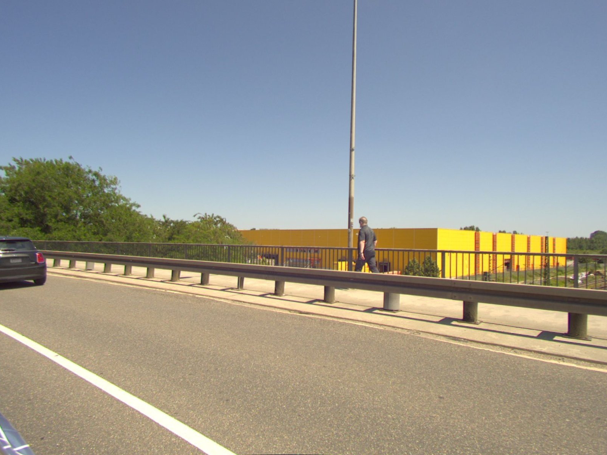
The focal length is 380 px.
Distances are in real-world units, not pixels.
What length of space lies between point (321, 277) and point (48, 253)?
762 centimetres

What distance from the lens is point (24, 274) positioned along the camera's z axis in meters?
9.34

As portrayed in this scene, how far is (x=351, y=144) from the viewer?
10.9m

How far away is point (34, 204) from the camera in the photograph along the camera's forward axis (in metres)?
34.1

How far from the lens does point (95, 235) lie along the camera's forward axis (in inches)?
1441

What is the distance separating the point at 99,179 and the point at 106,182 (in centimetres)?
59

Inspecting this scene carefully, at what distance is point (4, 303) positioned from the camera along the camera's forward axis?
790cm

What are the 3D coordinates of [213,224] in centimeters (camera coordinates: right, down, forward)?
(-1237, -36, 5162)

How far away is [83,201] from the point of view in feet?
107

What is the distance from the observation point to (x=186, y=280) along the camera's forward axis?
11.2 meters

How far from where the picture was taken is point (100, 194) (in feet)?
113

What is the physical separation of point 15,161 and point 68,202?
12645mm

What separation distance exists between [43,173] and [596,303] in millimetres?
35949

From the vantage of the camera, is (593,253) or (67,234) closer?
(593,253)

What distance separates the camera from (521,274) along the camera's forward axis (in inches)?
310

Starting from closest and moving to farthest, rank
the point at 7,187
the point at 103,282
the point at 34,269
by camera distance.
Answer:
the point at 34,269, the point at 103,282, the point at 7,187

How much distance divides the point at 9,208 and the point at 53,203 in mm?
3108

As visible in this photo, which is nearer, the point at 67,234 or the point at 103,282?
the point at 103,282

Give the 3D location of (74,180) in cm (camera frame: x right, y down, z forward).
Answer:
(-1938, -385, 3128)

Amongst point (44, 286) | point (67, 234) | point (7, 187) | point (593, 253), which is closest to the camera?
point (593, 253)

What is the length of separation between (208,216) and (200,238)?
8442mm

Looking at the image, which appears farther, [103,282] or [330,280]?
[103,282]

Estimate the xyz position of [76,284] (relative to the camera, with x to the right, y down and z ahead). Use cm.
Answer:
(-665, 163, 1086)
